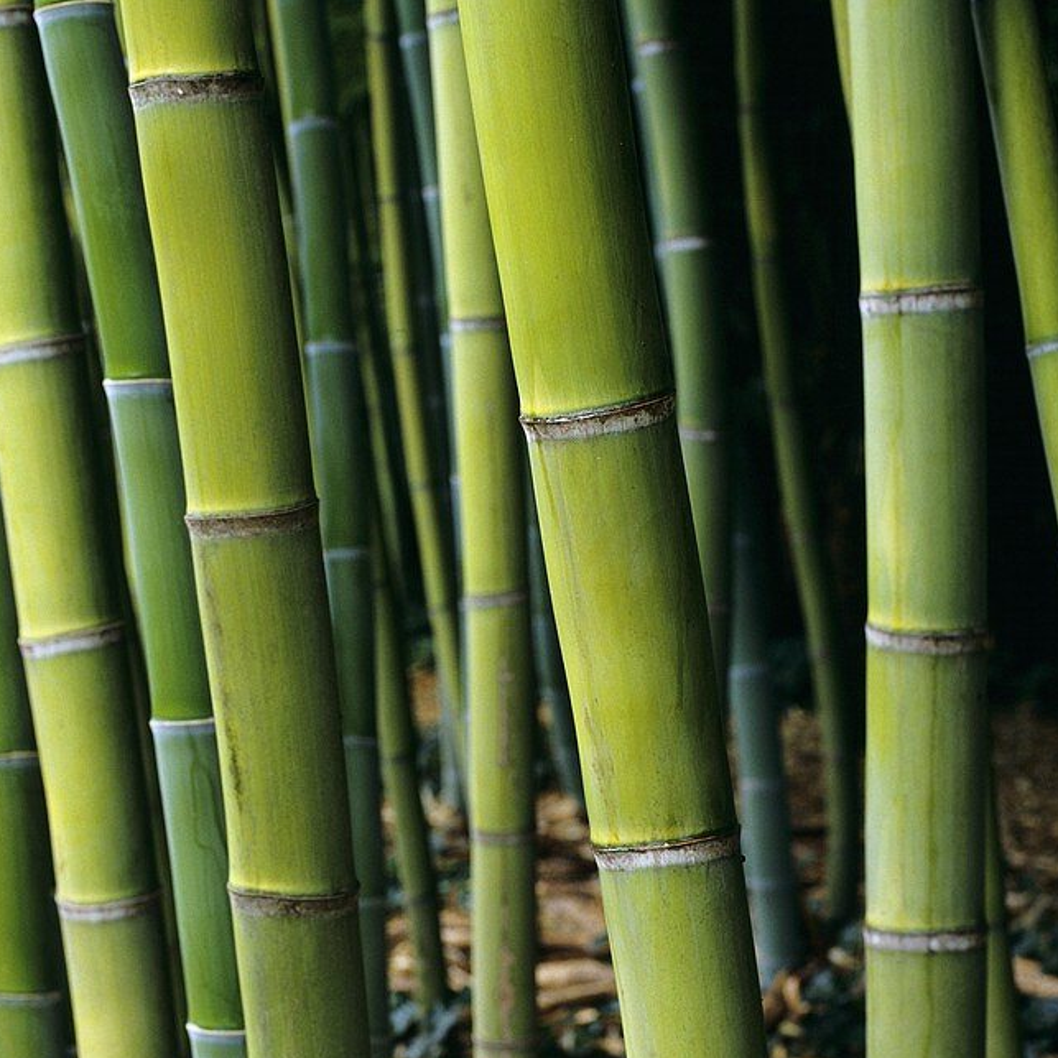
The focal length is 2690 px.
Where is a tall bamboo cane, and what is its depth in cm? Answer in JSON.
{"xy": [917, 451], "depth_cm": 187.4}
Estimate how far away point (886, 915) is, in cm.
195.1
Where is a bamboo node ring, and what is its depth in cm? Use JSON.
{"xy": [599, 420], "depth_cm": 153.6}
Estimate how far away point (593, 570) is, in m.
1.56
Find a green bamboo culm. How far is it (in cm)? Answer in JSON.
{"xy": [599, 438], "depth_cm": 153.8}
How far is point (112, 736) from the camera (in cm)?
205.3
